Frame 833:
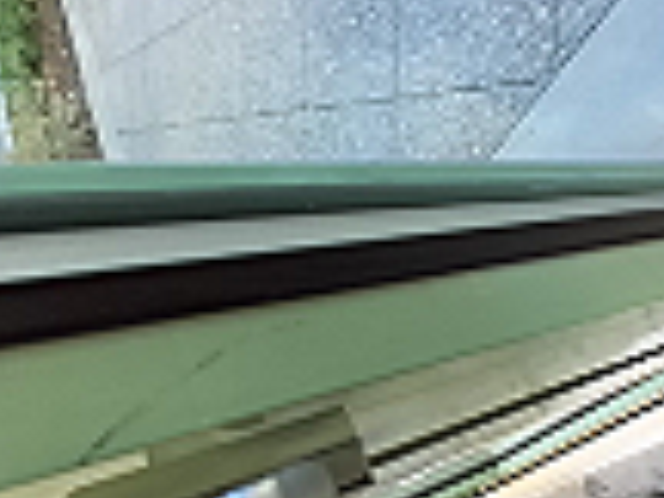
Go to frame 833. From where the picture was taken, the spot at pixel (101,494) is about 6in away.
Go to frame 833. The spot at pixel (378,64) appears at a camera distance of 55in.
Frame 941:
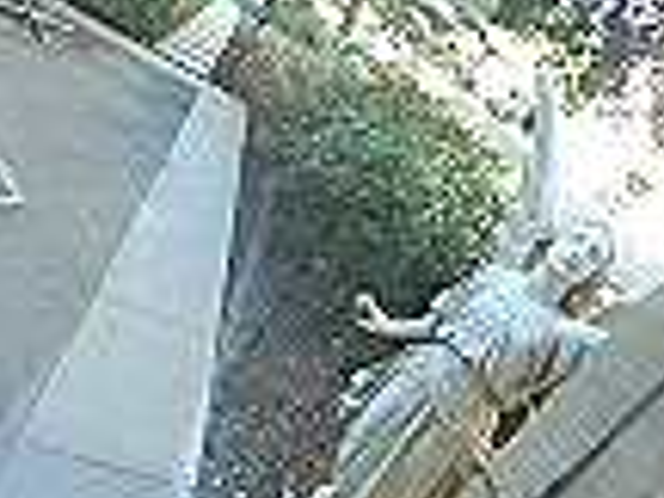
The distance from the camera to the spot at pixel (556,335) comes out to 38in.
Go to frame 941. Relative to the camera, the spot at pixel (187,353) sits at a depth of 73in.
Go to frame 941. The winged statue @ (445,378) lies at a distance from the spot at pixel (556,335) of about 9in.
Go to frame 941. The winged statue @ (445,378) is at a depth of 40in.
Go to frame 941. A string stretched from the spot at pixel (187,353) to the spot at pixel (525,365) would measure 48in.
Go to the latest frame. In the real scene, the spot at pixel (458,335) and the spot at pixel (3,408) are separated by 44in, point to point.
